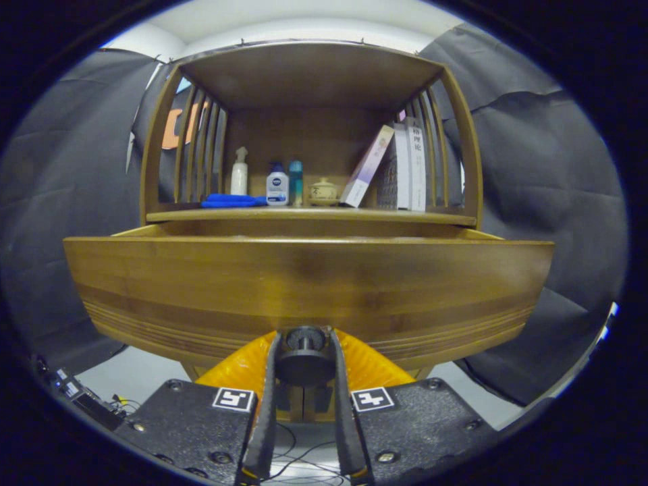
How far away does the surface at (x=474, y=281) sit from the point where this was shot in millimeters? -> 151mm or so.
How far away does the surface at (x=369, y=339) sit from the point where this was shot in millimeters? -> 152mm or so.
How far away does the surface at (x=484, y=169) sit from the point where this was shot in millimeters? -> 698mm or so.
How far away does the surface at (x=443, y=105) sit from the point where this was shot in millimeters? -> 788mm or so.
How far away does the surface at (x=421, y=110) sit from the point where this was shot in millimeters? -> 382mm or so.
